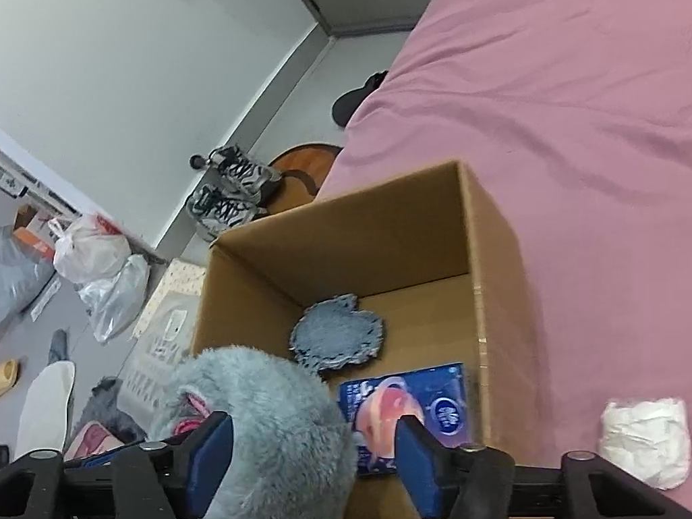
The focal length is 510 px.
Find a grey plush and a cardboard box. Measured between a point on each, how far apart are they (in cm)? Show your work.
Grey plush: at (333, 334), depth ≈ 30.6 cm
Cardboard box: at (423, 246), depth ≈ 27.2 cm
Difference in the image plane ≈ 7.0 cm
Depth difference = 30.6 - 27.2 = 3.4 cm
Distance = √(difference in the image plane² + depth difference²) = √(7.0² + 3.4²) = 7.8 cm
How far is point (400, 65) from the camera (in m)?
0.438
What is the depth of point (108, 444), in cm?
103.8
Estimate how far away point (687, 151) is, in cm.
23.2
